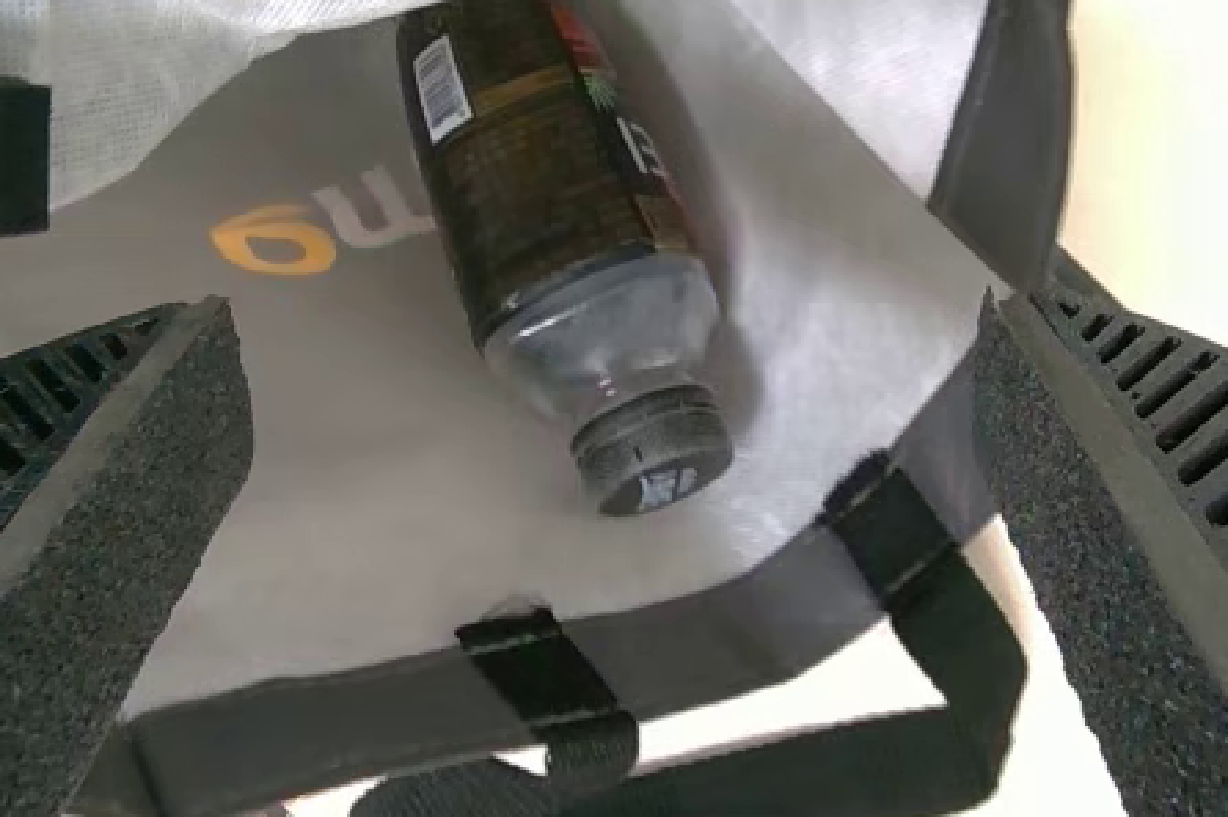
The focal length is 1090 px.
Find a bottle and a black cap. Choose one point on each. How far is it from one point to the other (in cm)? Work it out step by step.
Bottle: pixel (576, 265), depth ≈ 27.8 cm
Black cap: pixel (648, 452), depth ≈ 26.7 cm
Gap in the image plane ≈ 5.0 cm
Depth gap = 27.8 - 26.7 = 1.1 cm
Distance = √(gap in the image plane² + depth gap²) = √(5.0² + 1.1²) = 5.1 cm
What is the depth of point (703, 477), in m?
0.277
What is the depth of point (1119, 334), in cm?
10.2
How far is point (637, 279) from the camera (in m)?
0.278
